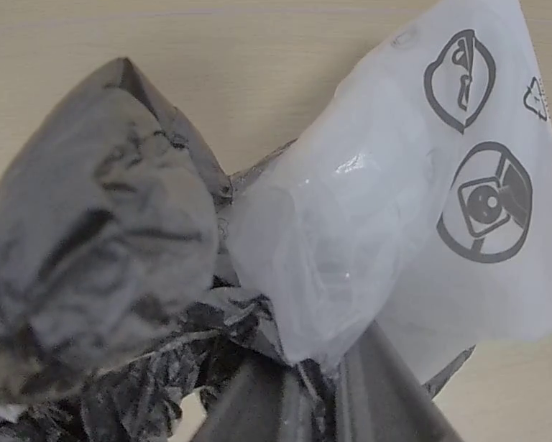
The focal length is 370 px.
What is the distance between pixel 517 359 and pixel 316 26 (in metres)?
0.199

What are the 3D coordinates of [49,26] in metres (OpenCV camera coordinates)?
(-0.145, -0.111, 0.191)

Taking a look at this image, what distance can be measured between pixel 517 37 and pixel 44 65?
0.231 meters

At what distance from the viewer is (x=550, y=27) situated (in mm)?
178

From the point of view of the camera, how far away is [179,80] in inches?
7.13

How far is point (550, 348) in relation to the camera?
0.154m

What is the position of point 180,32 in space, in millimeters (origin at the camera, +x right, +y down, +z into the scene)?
(-55, -101, 185)

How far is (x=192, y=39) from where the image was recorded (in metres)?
0.184

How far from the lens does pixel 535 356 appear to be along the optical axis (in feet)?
0.507

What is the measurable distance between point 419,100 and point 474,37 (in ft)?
0.072

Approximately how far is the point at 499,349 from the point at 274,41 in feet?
0.627

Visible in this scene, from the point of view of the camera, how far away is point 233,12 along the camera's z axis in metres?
0.186

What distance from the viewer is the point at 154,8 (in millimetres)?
189

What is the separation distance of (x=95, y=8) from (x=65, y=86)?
55 mm

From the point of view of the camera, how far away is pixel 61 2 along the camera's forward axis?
0.634 ft

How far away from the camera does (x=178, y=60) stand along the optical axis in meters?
0.183

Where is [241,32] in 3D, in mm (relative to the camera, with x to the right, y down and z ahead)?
(-20, -100, 184)

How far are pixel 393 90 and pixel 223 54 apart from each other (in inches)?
5.25
